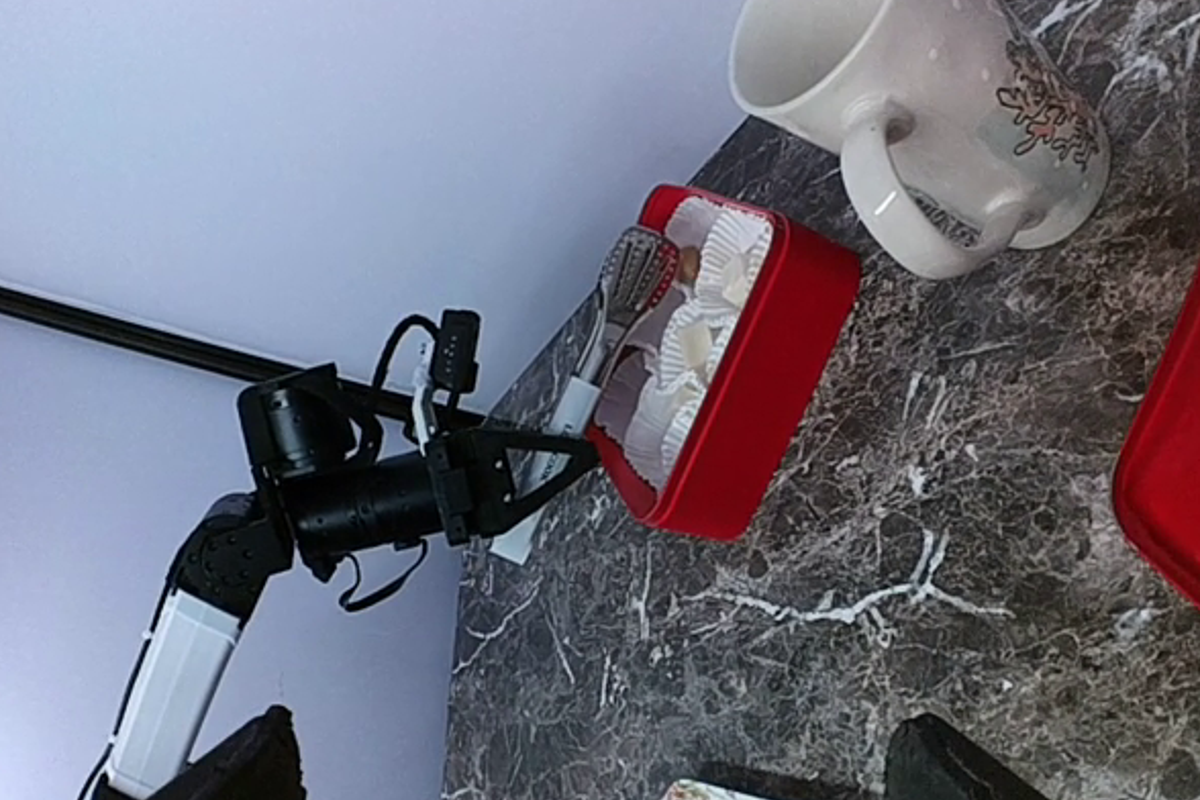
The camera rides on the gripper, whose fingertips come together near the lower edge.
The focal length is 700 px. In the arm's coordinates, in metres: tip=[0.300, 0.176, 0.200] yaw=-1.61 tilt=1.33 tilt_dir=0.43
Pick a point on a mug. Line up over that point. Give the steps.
Mug: pixel (876, 47)
Spot straight below the gripper: (1118, 724)
Offset right in the image ≈ 0.061 m (measured parallel to the ground, though from here the point appears left of the landing spot)
Offset up in the image ≈ 0.166 m
Image right, in the arm's axes = (cos(yaw), sin(yaw)) = (cos(-1.61), sin(-1.61)) = (-0.039, -0.999)
Image up, in the arm's axes = (-sin(yaw), cos(yaw)) = (0.999, -0.039)
Move = offset right * image right + offset up * image up = 0.061 * (-0.039, -0.999) + 0.166 * (0.999, -0.039) = (0.163, -0.067) m
New position = tip + move = (0.300, 0.176) + (0.163, -0.067) = (0.463, 0.109) m
Length of the move = sqrt(0.163^2 + (-0.067)^2) = 0.176 m
Lined up to begin with (within 0.02 m)? 0.176 >= 0.02, so no
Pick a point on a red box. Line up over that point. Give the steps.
Red box: pixel (807, 286)
Spot straight below the gripper: (1118, 724)
Offset right in the image ≈ -0.070 m
Offset up in the image ≈ 0.231 m
Image right, in the arm's axes = (cos(yaw), sin(yaw)) = (cos(-1.61), sin(-1.61)) = (-0.039, -0.999)
Image up, in the arm's axes = (-sin(yaw), cos(yaw)) = (0.999, -0.039)
Move = offset right * image right + offset up * image up = -0.070 * (-0.039, -0.999) + 0.231 * (0.999, -0.039) = (0.233, 0.061) m
New position = tip + move = (0.300, 0.176) + (0.233, 0.061) = (0.533, 0.237) m
Length of the move = sqrt(0.233^2 + 0.061^2) = 0.241 m
Lined up to begin with (within 0.02 m)? 0.241 >= 0.02, so no
